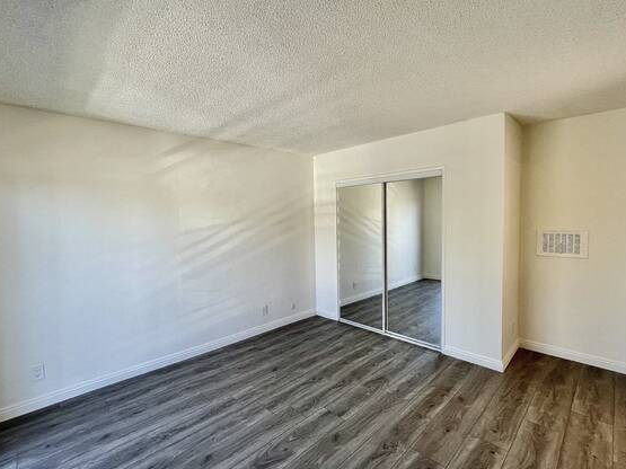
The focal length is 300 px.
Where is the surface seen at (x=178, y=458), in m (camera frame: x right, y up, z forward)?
(-0.86, -1.43, 1.89)

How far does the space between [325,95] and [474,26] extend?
1.07 metres

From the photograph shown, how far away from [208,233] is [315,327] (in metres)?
1.91

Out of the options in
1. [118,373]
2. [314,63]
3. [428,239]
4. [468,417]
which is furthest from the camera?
[428,239]

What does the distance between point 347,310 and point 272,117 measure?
286cm

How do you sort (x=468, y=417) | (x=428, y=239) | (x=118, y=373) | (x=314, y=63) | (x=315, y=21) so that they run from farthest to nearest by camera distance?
1. (x=428, y=239)
2. (x=118, y=373)
3. (x=468, y=417)
4. (x=314, y=63)
5. (x=315, y=21)

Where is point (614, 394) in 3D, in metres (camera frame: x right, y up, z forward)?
(2.45, -1.30, 2.50)

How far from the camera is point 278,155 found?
4.08 m

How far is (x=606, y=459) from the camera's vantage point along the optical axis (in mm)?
1851

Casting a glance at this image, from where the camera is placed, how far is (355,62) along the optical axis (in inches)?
72.8

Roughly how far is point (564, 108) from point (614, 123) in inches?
19.8

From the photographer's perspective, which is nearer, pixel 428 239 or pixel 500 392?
pixel 500 392

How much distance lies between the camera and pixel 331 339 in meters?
3.69

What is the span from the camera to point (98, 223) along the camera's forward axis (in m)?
2.66

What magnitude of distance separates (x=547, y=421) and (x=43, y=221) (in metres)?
4.14

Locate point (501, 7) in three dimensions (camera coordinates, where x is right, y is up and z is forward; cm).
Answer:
(86, 104, 139)

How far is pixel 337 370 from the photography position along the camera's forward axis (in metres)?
2.96

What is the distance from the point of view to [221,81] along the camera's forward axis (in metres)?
2.05

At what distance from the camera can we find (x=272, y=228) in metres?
4.01

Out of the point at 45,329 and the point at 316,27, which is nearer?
the point at 316,27

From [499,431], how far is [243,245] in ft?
9.66

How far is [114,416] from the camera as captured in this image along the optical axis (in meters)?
2.30

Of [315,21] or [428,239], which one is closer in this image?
[315,21]
